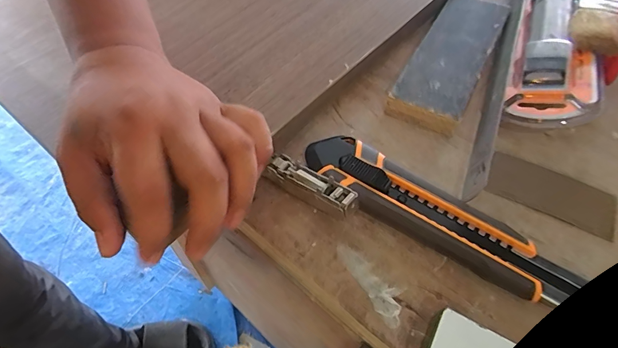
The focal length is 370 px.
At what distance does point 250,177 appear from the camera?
0.672ft

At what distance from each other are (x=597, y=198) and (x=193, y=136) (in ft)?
0.894

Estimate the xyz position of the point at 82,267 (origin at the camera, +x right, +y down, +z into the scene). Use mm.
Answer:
(-618, 254, 991)

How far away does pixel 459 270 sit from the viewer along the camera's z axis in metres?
0.236

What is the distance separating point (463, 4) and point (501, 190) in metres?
0.203

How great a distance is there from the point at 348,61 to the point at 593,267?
0.723 ft

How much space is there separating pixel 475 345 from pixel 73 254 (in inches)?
44.04

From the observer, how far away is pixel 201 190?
18.4 cm

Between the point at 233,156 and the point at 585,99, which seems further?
the point at 585,99

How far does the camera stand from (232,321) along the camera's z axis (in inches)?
36.49

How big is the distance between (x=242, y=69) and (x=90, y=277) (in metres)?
0.939

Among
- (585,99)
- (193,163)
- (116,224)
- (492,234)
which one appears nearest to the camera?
(193,163)

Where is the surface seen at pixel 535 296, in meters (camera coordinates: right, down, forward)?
(0.131, 0.071, 0.218)

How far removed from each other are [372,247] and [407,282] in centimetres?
3.1

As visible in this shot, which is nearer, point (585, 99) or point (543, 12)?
point (585, 99)

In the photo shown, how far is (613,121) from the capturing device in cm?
30.3

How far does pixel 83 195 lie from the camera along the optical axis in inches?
8.19

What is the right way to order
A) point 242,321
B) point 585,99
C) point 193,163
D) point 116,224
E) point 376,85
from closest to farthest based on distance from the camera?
point 193,163 → point 116,224 → point 585,99 → point 376,85 → point 242,321

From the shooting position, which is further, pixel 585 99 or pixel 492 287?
pixel 585 99

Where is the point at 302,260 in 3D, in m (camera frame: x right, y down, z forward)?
(-0.005, 0.055, 0.237)

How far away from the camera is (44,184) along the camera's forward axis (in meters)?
1.150

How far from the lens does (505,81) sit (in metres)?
0.299

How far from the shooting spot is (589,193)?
265mm
